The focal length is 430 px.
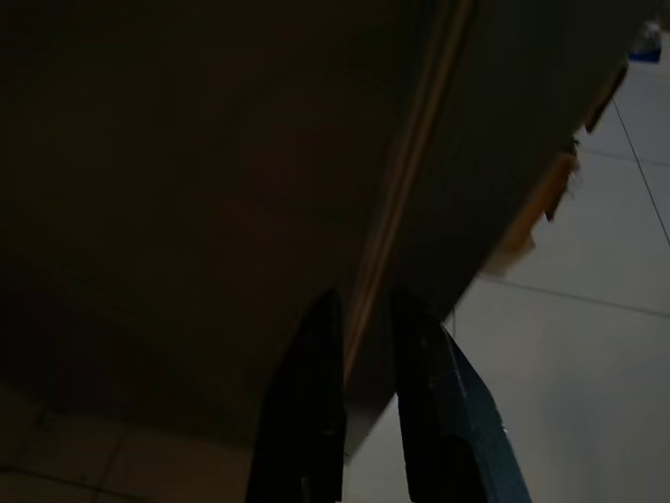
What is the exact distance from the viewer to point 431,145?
0.313ft

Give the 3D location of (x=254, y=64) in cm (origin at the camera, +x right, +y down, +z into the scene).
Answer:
(-2.2, -4.6, 10.6)

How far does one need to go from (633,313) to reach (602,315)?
7.9 centimetres

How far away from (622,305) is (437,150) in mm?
1095

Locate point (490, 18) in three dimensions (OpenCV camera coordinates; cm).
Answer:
(2.7, -4.3, 7.9)

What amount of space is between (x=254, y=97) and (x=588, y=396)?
0.965 metres

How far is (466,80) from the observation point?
8.6cm

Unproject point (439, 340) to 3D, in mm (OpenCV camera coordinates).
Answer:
(19, 18, 85)

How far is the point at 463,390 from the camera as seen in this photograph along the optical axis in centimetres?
7.4

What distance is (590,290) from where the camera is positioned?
100.2cm

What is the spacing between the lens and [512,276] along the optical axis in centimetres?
100.7

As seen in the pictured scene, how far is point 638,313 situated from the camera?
3.201 feet

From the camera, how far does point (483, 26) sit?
80 mm

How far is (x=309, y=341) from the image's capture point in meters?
0.083

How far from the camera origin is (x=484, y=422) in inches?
2.71

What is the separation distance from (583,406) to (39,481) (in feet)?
3.364
